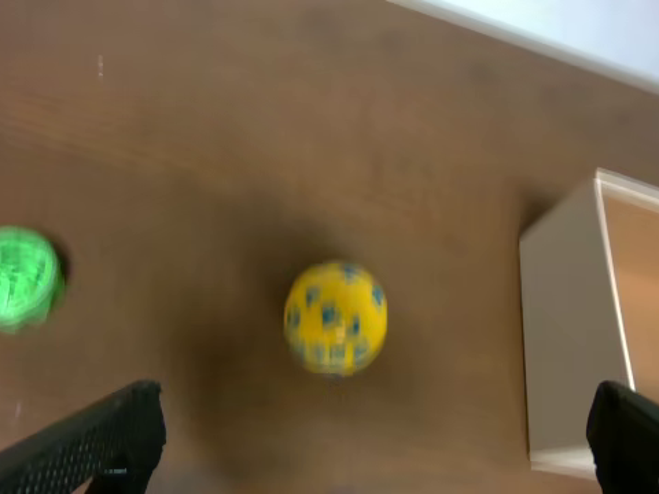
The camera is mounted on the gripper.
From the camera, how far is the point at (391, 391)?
roughly 30 cm

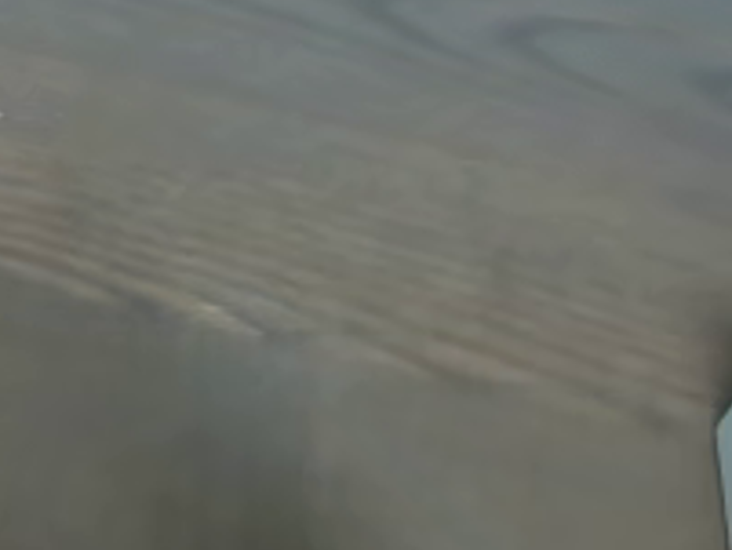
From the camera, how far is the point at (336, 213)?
roughly 55 cm

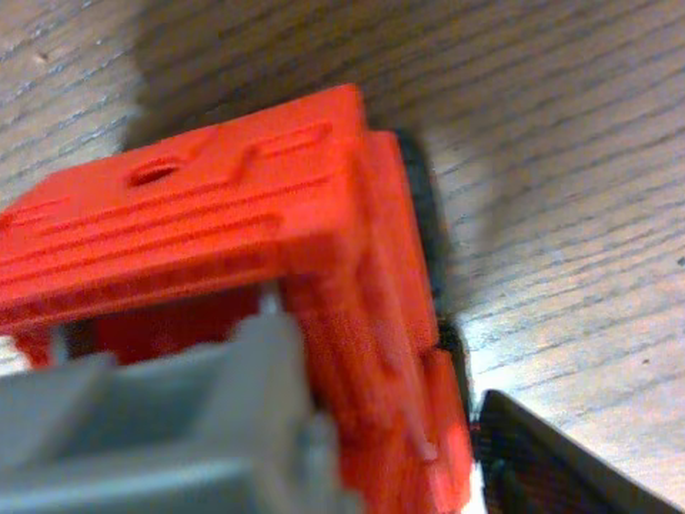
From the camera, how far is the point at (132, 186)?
roughly 7 cm

